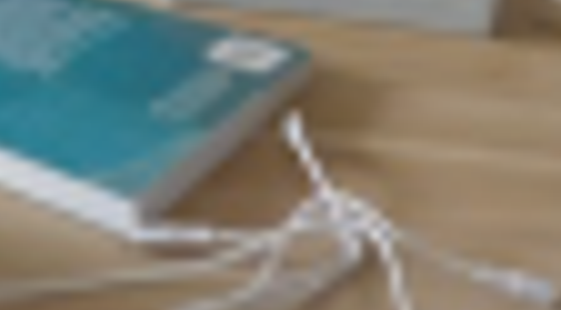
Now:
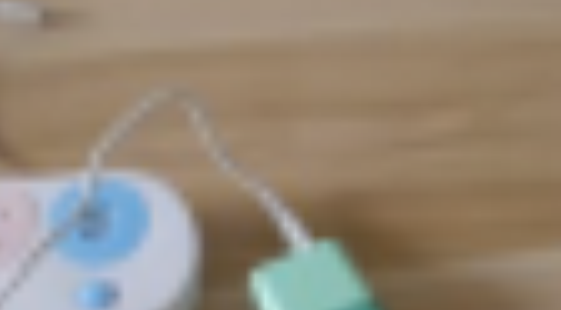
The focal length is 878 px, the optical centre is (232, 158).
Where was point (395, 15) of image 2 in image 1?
out of view
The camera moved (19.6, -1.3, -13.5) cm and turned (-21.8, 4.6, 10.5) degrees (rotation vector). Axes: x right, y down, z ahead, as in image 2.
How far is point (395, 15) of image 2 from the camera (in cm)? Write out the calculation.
Same point in image 1: out of view, so can't triangulate
Depth: about 45.8 cm
